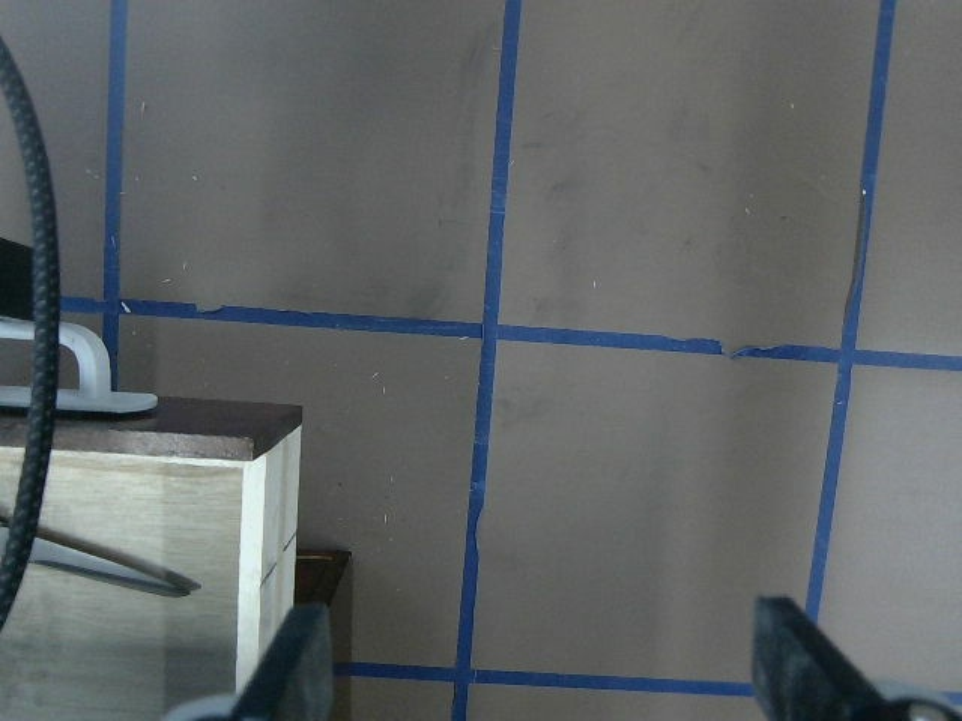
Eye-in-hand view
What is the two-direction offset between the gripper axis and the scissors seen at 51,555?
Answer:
Left 22 cm / down 5 cm.
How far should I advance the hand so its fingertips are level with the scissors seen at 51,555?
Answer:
Approx. 16 cm.
